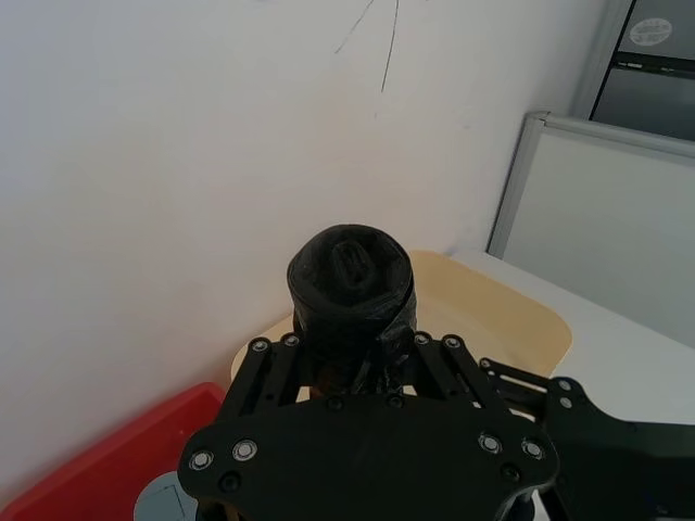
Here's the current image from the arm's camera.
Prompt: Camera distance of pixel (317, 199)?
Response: ~47.9 cm

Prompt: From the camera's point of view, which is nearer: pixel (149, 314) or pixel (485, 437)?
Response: pixel (485, 437)

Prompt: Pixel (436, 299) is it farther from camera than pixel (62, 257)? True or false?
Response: true

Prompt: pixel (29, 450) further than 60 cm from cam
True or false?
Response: false

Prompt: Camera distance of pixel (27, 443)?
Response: ~32.5 cm

